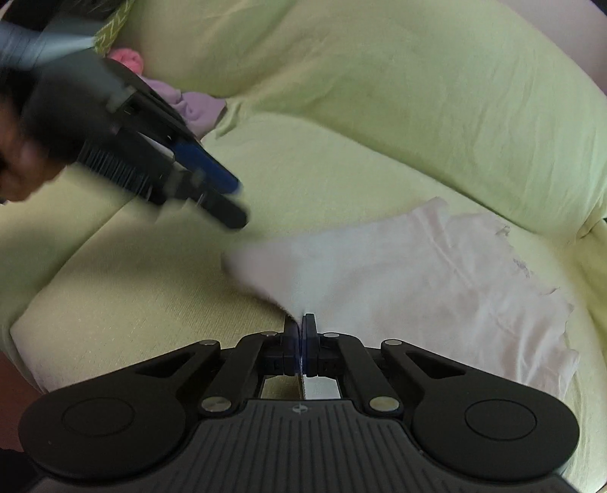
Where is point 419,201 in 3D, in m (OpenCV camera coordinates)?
(0.180, -0.083, 0.392)

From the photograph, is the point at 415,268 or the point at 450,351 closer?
the point at 450,351

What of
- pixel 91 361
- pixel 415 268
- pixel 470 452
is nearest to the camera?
pixel 470 452

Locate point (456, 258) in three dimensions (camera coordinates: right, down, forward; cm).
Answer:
(19.1, 0.2, 30.8)

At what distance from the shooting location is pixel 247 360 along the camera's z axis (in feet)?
0.25

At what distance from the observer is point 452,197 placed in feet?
1.46

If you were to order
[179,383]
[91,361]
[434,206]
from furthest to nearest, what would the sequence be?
[434,206]
[91,361]
[179,383]

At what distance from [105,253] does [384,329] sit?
260 mm

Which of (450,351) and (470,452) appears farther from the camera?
(450,351)

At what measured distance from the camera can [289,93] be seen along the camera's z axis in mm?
467

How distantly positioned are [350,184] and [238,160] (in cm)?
15.5

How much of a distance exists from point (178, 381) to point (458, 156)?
53.4cm

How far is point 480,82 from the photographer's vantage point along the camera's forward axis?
1.124 feet

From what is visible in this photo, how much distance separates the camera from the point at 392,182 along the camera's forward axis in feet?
1.35

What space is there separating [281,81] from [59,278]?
48.0cm

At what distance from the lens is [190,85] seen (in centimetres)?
50.2

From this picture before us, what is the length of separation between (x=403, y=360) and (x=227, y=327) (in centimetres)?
15.1

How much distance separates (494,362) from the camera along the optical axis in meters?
0.21

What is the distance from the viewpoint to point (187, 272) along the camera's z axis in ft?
0.76

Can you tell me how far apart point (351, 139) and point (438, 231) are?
0.25 meters

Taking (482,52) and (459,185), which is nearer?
(482,52)

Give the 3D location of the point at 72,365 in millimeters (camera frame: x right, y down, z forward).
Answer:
(-170, 82, 151)

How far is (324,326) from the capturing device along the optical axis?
0.671 ft
